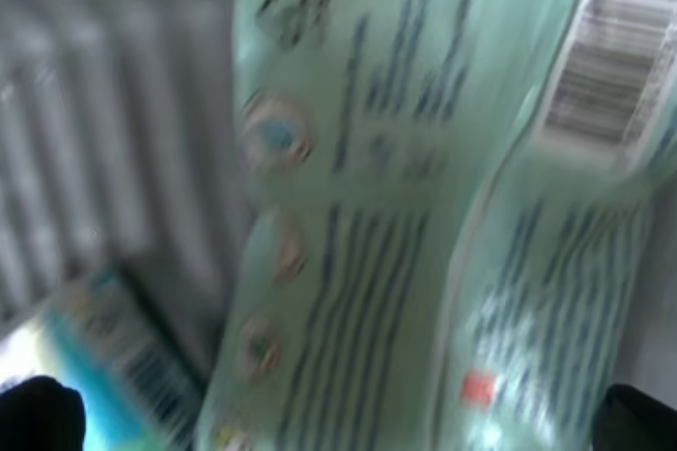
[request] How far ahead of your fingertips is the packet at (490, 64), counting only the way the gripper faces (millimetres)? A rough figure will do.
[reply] 11 mm.
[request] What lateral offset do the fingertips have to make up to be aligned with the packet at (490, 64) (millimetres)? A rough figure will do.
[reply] 22 mm to the right.
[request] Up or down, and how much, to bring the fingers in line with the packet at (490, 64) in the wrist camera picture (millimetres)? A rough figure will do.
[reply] 55 mm up.
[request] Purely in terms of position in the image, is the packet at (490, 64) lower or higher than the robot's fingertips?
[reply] Higher.
